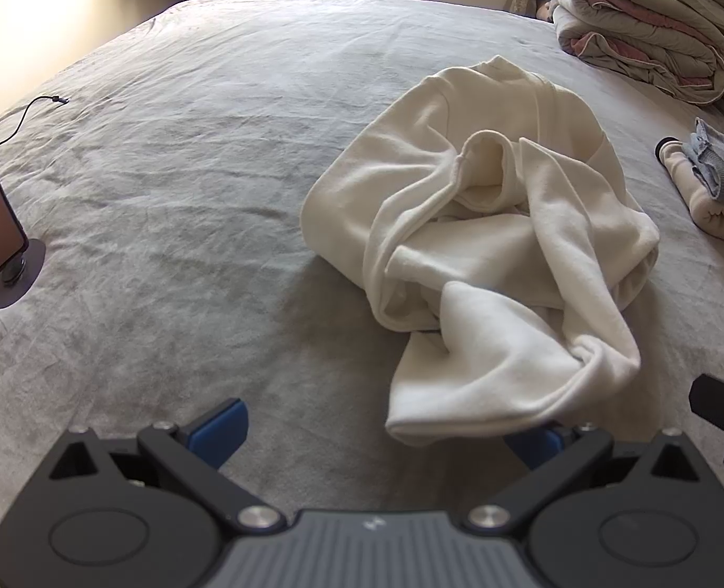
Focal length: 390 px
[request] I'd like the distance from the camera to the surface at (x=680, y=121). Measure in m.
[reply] 0.554 m
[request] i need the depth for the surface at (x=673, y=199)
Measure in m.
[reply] 0.361 m
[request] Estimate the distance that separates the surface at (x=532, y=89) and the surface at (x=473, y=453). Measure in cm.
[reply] 26.1 cm
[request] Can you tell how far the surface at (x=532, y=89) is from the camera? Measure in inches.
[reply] 10.0 in
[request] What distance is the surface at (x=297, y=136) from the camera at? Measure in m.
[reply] 0.398 m
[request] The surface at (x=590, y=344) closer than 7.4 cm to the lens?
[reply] no
